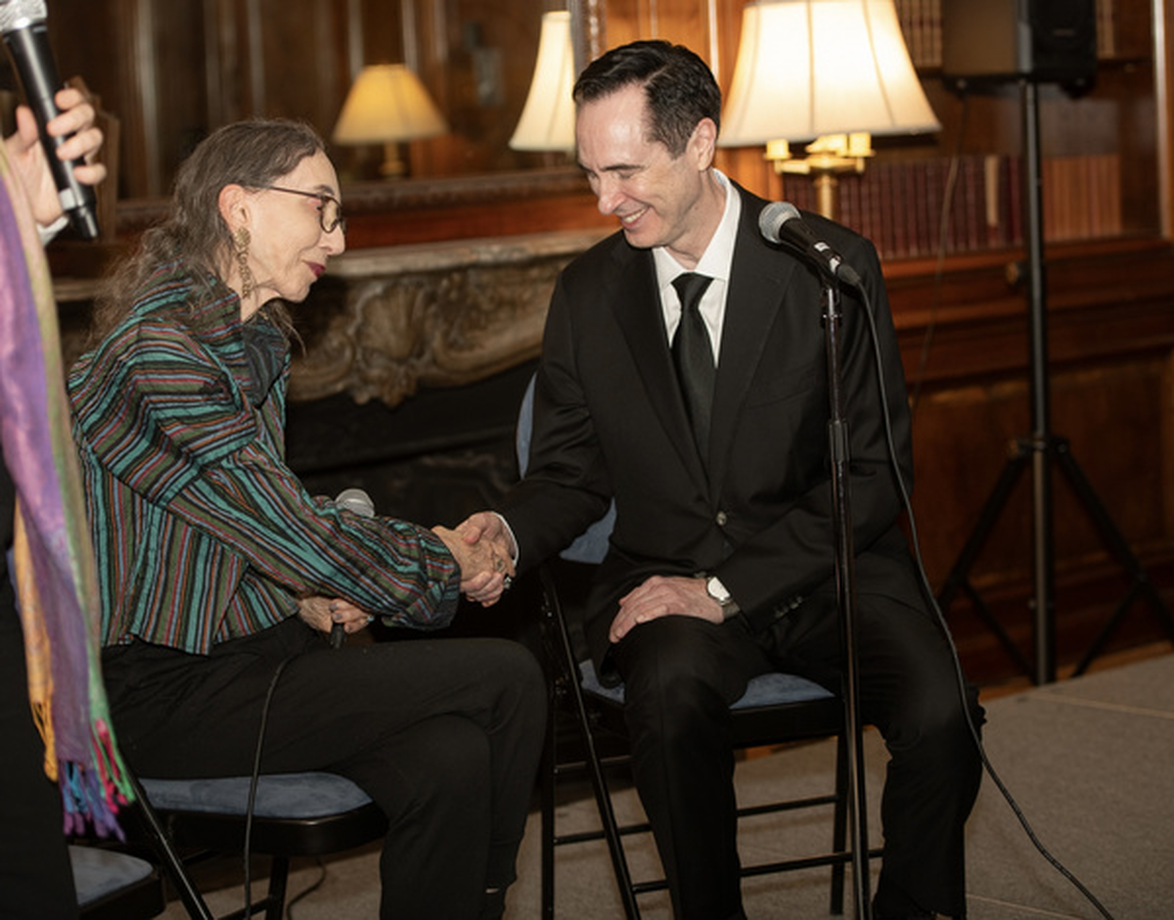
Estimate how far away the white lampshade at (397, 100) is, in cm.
522.3
